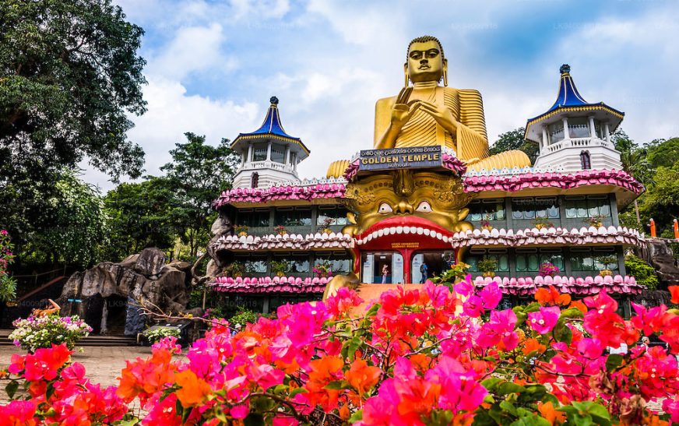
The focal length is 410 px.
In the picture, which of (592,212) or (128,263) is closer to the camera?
(592,212)

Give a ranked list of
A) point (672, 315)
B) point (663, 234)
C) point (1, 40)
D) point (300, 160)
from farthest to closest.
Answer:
point (663, 234)
point (300, 160)
point (1, 40)
point (672, 315)

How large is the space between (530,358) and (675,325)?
658 mm

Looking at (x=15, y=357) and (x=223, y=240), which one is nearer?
(x=15, y=357)

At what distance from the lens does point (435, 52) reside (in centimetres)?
2003

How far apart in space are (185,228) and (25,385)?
2457cm

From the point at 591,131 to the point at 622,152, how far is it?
718 inches

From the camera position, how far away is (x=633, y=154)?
32500 millimetres

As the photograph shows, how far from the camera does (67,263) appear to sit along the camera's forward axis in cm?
2447

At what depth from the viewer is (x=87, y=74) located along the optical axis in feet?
49.9

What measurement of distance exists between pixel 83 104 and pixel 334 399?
1668 centimetres

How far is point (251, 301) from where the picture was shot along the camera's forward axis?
18312 mm

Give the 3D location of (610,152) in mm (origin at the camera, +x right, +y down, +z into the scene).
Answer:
(11645, -2606, 17719)

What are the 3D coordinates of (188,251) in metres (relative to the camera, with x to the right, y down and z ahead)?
(-13.40, 3.46, 36.72)

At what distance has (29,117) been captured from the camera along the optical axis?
47.1 feet

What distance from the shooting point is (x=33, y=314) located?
10.9m

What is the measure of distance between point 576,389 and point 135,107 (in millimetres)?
18169

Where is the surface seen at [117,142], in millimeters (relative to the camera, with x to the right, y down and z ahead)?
(-8993, -2867, 16703)

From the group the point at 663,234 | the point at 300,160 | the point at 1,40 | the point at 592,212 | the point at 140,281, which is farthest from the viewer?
the point at 663,234

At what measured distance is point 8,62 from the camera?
12977mm

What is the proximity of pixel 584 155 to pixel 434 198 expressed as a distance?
8.03m

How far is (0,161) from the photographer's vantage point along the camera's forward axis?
1491 centimetres

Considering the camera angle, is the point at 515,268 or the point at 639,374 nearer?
the point at 639,374
